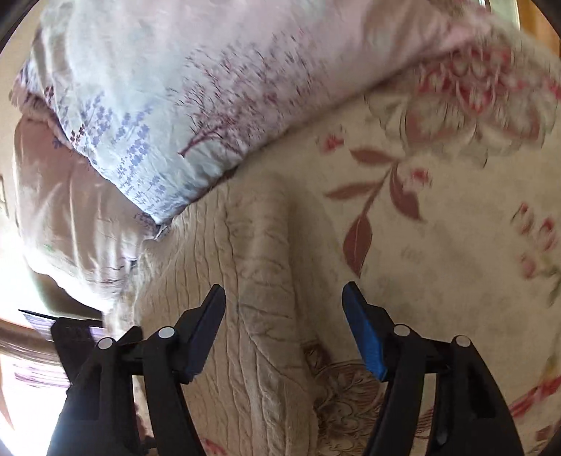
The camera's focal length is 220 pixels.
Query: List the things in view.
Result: A plain beige cloth, floral-print pillows, a patterned fabric surface and black gripper fingers.
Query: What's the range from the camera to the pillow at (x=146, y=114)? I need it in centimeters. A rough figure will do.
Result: It's 14cm away.
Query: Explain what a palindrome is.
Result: A palindrome is a word or phrase that reads the same forwards and backwards, such as "level".
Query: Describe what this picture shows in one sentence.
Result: Black gripper fingers hover over a rumpled beige cloth lying on a floral-patterned fabric surface, with pale floral-print pillows along the upper left.
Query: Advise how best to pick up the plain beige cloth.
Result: Pinch one of its raised folds gently and lift slowly, taking care not to grab the patterned fabric underneath.
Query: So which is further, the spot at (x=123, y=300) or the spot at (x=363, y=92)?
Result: the spot at (x=123, y=300)
